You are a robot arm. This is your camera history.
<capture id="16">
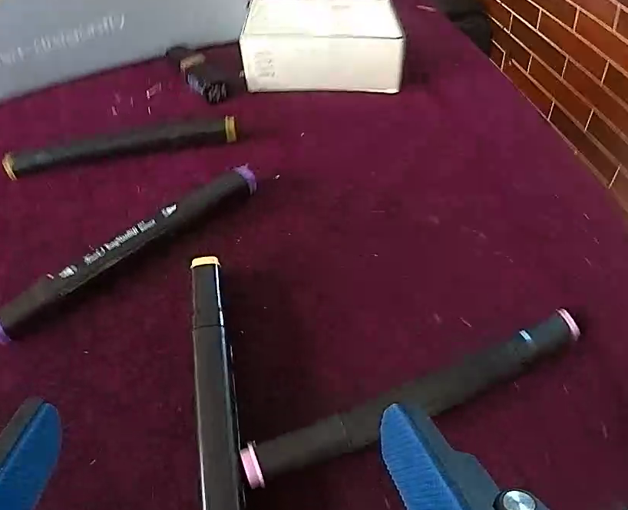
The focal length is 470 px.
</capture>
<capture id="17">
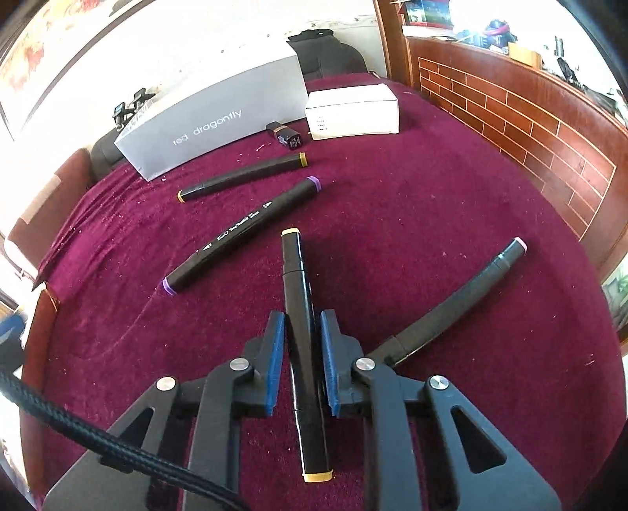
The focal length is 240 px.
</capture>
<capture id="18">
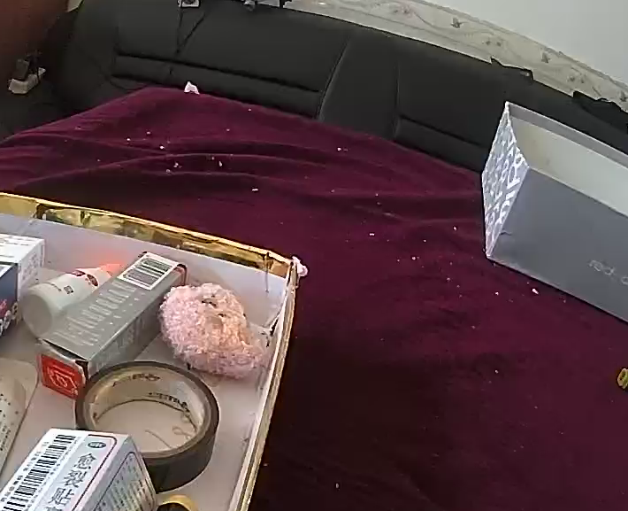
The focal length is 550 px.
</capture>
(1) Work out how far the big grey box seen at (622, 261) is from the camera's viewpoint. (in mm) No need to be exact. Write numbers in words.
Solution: four hundred twenty-one millimetres
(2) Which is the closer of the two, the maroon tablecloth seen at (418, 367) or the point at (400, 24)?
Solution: the maroon tablecloth seen at (418, 367)
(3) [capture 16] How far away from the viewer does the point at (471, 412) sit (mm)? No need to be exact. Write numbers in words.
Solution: one hundred sixty-nine millimetres
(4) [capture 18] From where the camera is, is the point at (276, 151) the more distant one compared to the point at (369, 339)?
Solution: yes
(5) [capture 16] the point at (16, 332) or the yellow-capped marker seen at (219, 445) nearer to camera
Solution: the yellow-capped marker seen at (219, 445)
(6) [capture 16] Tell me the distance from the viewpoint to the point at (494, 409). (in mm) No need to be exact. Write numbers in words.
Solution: one hundred seventy millimetres
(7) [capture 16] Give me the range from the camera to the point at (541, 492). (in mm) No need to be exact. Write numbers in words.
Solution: one hundred forty-nine millimetres
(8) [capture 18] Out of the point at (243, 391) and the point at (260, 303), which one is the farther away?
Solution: the point at (260, 303)
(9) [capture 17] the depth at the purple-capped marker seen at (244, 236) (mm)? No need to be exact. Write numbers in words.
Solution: one hundred seventy-one millimetres
